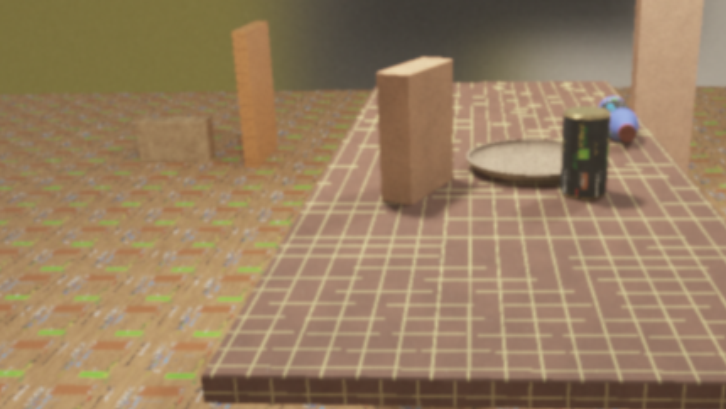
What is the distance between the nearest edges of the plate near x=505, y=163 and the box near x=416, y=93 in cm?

3.0 centimetres

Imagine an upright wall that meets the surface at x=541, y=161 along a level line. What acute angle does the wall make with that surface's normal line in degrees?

1 deg

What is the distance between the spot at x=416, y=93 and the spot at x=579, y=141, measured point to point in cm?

23.5 centimetres

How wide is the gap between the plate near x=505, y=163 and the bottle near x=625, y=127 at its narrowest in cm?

8.3 centimetres

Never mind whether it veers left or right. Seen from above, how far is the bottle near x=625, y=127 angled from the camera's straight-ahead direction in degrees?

9 deg

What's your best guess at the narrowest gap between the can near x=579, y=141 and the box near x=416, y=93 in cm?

17.2 centimetres

